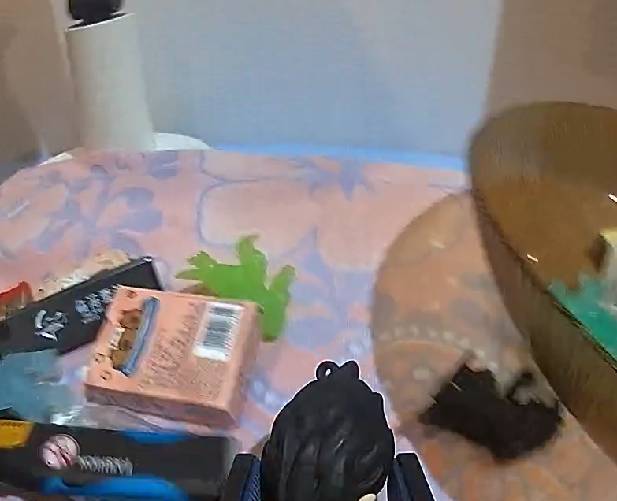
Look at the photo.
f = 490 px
How far is the figurine @ <321, 495> from me, looking through this camera? Give it in mm. No need to be exact. Somewhere near 101 mm.
which of the spot at pixel <6, 345> and the spot at pixel <477, 248> does the camera see from farther away That would be the spot at pixel <477, 248>.
